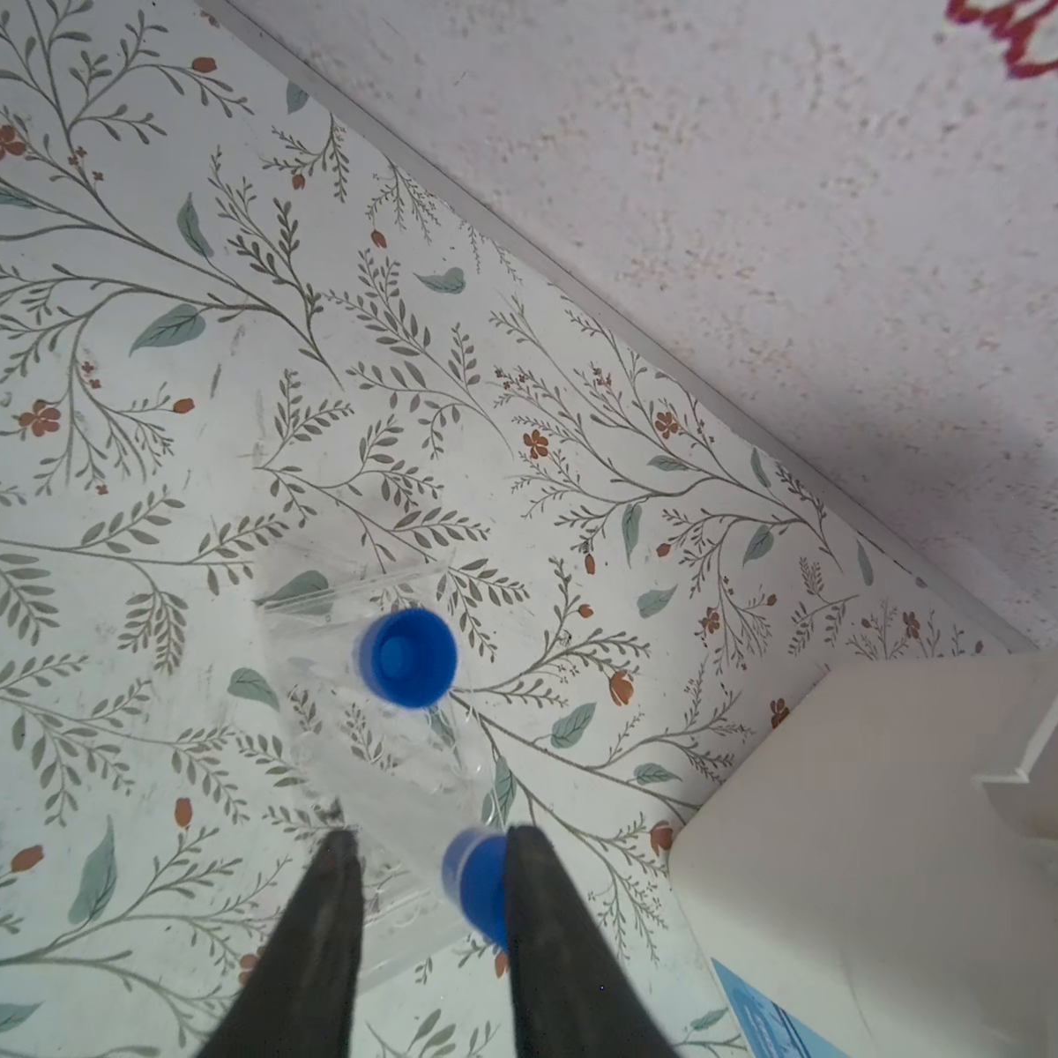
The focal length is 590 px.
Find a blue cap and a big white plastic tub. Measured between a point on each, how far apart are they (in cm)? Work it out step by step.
Blue cap: pixel (405, 644), depth ≈ 10.1 cm
Big white plastic tub: pixel (1016, 853), depth ≈ 19.2 cm
Offset across the image ≈ 20.9 cm
Depth offset = 19.2 − 10.1 = 9.1 cm
Total distance = √(offset across the image² + depth offset²) = √(20.9² + 9.1²) = 22.8 cm
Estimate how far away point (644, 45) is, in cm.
25.1
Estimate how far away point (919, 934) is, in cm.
19.0
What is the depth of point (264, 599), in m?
0.25
